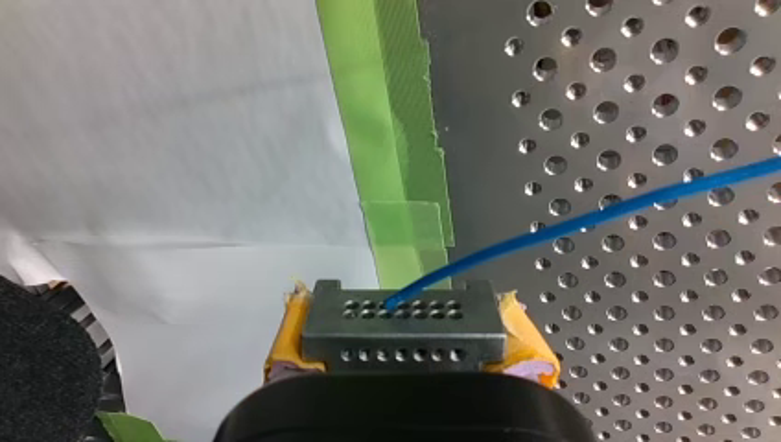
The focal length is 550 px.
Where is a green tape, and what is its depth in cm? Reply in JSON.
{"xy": [374, 45], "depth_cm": 22.2}
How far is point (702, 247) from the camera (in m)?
0.234
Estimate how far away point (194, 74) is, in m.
0.263
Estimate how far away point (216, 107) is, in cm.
27.0
